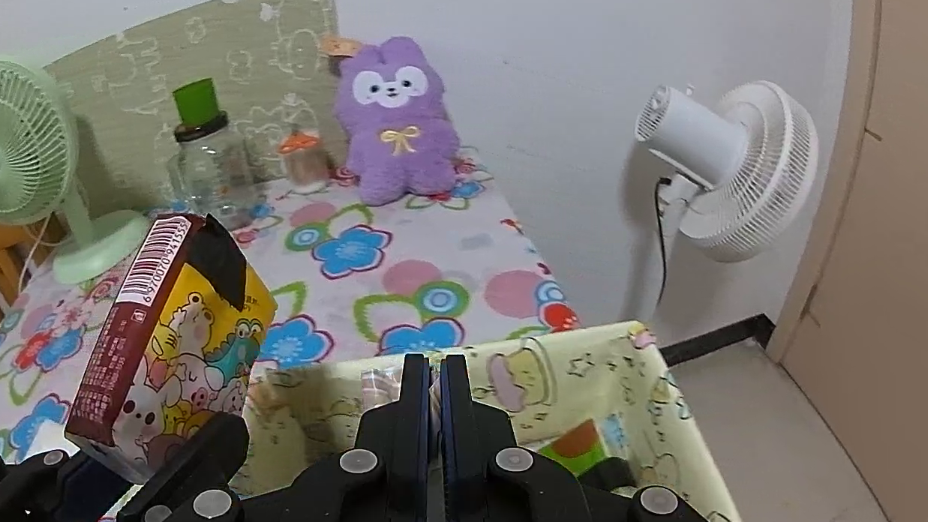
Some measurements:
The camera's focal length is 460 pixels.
How far into the scene is the yellow cartoon-print fabric bin at (607, 373), counting from the camera?
A. 12.0cm
B. 22.4cm
Answer: B.
Not the pixel distance, the real one: how far is the yellow cartoon-print fabric bin at (607, 373) from the purple plush bunny at (390, 109)?
A. 40.8cm
B. 23.2cm
C. 7.6cm
D. 13.3cm
Answer: A.
How much distance separates the camera from the purple plush bunny at (390, 109)?
A. 11.2cm
B. 52.8cm
C. 24.3cm
Answer: B.
Edge to edge, how wide is the purple plush bunny at (390, 109)?
A. 5.9cm
B. 25.6cm
C. 2.8cm
D. 12.3cm
Answer: D.
